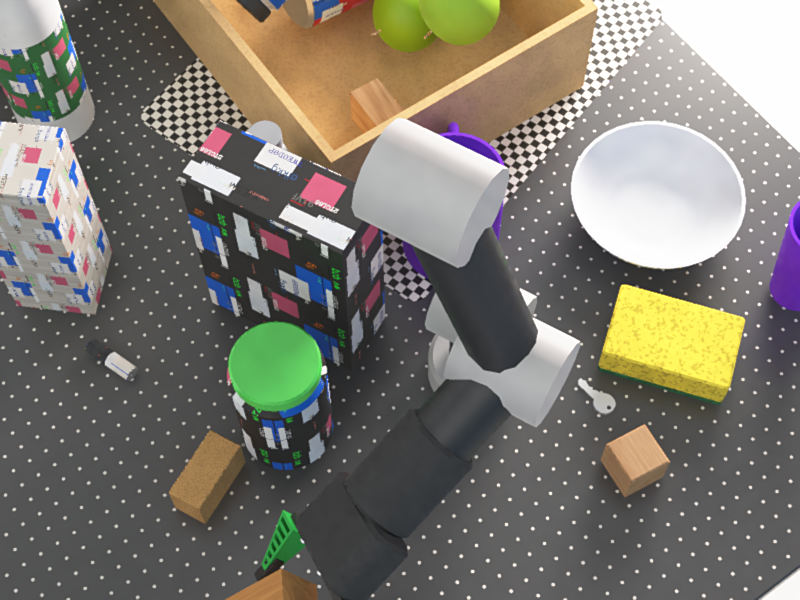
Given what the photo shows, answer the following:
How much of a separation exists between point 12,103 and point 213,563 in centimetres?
48.7

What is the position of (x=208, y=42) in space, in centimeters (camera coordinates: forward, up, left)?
(129.8, 25.2, 18.7)

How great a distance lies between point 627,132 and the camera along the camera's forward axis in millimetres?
1278

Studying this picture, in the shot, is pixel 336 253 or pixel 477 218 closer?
pixel 477 218

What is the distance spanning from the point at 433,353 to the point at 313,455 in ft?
0.45

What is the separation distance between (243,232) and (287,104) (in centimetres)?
17.3

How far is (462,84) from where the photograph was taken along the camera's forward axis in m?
1.20

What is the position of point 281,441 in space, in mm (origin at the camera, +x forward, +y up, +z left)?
(1089, -116, 97)

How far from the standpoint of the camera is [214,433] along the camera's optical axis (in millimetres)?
1127

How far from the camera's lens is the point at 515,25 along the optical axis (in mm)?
1378

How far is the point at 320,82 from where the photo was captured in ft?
4.41

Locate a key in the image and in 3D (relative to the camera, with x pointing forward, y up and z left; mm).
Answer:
(598, 398), at (1180, -88, -176)

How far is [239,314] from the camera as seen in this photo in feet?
4.00

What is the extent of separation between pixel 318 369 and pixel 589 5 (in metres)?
0.45

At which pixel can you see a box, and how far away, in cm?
(207, 476), 110.9 cm

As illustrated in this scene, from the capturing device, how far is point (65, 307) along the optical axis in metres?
1.22

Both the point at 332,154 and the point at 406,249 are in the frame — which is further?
the point at 406,249

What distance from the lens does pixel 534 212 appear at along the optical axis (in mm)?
1275

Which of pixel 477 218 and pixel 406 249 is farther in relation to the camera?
pixel 406 249
